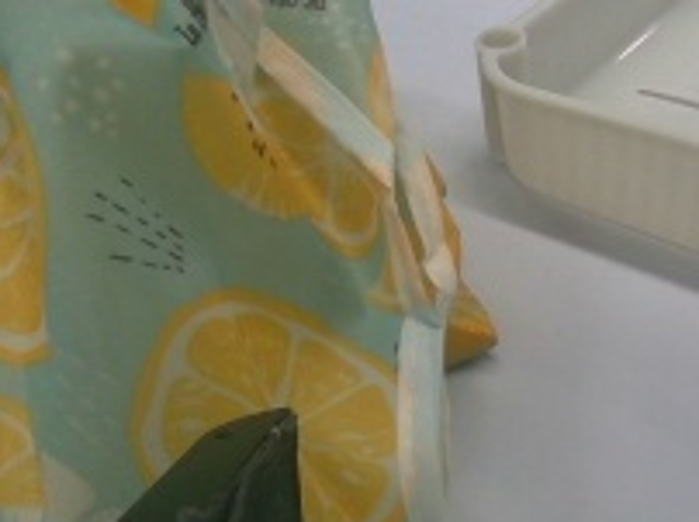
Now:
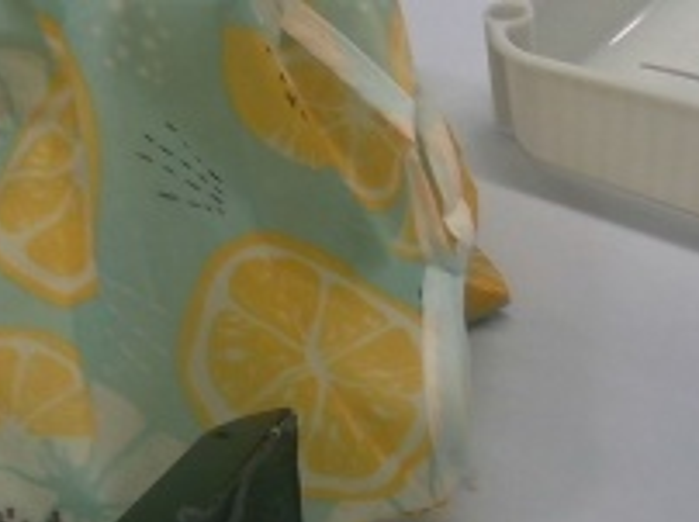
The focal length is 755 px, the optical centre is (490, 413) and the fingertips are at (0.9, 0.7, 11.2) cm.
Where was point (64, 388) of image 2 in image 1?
[14, 455]
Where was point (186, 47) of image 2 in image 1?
[142, 97]
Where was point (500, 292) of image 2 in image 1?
[487, 333]
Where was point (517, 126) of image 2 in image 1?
[509, 155]
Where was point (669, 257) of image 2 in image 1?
[663, 295]
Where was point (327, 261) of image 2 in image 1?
[297, 315]
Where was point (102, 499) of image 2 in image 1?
out of view
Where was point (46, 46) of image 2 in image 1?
out of view
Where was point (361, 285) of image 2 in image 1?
[334, 339]
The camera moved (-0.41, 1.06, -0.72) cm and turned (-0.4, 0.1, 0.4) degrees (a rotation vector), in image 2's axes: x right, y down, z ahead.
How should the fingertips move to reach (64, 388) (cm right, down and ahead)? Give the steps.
Match in image 1: (14, 455)
Lens distortion: small
With the camera's turn undone = (14, 455) rotated by (0.4, -0.1, -0.4) degrees = (13, 453)
Disparity in y = 453 - 388 = 65 px
Pixels from centre = 453 - 413 = 40 px
Depth = (focal length * move down - pixels from centre * move ahead) / disparity = (755 * 1.06 - 40 * (-0.72)) / 65 = (800.3 - (-28.8)) / 65 = 829.1 / 65 = 12.8 cm
Right of the camera = (x - centre x) * depth / focal length = (64 - 490) * 12.8 / 755 = -7.2 cm
Down from the camera = (y - centre y) * depth / focal length = (388 - 413) * 12.8 / 755 = -0.4 cm
From the fingertips = (right, down, depth) - fingertips = (-7.2, -0.4, 12.8) - (0.9, 0.7, 11.2) = (-8.1, -1.1, 1.6) cm
Is that point where the fingertips would close? no
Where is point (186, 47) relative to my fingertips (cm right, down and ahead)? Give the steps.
Match in image 1: (142, 97)
Lens distortion: small
With the camera's turn undone = (142, 97) rotated by (0.4, -0.1, -0.4) degrees = (137, 93)
Disparity in x = 137 - 186 = -49 px
Pixels from centre = 137 - 490 = -353 px
Depth = (focal length * move right - pixels from centre * move ahead) / disparity = (755 * (-0.41) - (-353) * (-0.72)) / (-49) = (-309.55 - 254.16) / (-49) = -563.71 / (-49) = 11.5 cm
Right of the camera = (x - centre x) * depth / focal length = (186 - 490) * 11.5 / 755 = -4.6 cm
Down from the camera = (y - centre y) * depth / focal length = (47 - 413) * 11.5 / 755 = -5.6 cm
From the fingertips = (right, down, depth) - fingertips = (-4.6, -5.6, 11.5) - (0.9, 0.7, 11.2) = (-5.5, -6.3, 0.3) cm
Is that point where the fingertips would close? no
